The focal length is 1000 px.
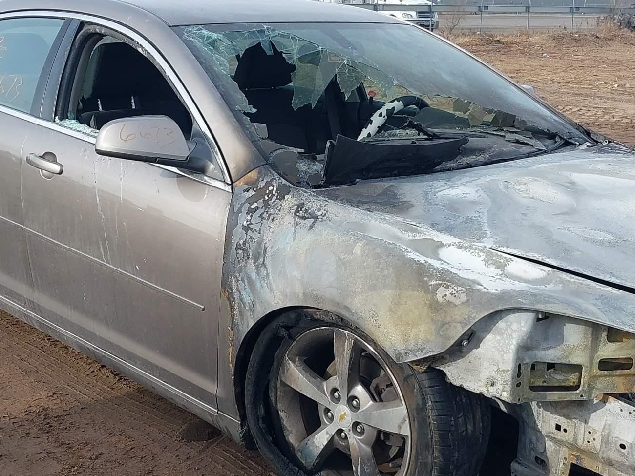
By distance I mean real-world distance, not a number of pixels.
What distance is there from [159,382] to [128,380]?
0.85 meters

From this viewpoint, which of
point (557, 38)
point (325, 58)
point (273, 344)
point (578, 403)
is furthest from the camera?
point (557, 38)

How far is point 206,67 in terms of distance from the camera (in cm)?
381

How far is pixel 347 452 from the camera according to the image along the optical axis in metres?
3.37

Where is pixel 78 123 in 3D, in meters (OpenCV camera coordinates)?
(-1.00, -0.48, 4.19)

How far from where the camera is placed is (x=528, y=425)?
116 inches

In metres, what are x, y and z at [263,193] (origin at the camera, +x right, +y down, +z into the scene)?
(-0.18, -0.15, 3.40)

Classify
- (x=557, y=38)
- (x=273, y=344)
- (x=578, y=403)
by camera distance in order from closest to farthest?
1. (x=578, y=403)
2. (x=273, y=344)
3. (x=557, y=38)

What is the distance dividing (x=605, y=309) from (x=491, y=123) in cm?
174

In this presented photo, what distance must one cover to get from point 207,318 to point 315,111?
1.13m

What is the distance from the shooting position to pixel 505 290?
279 cm

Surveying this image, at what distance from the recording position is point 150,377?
3.90 m

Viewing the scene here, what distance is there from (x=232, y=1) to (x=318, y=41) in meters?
0.49

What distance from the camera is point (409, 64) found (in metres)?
4.48

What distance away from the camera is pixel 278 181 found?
342 cm

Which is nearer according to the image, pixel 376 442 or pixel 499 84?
pixel 376 442

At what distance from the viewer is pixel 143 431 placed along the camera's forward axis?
4205 mm

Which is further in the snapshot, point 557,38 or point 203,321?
point 557,38

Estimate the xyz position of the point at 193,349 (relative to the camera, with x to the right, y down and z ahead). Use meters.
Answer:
(-0.45, 0.41, 3.65)

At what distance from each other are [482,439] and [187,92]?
5.53ft

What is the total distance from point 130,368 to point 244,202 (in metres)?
0.99

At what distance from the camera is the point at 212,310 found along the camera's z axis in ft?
11.5

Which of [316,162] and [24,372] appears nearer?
[316,162]
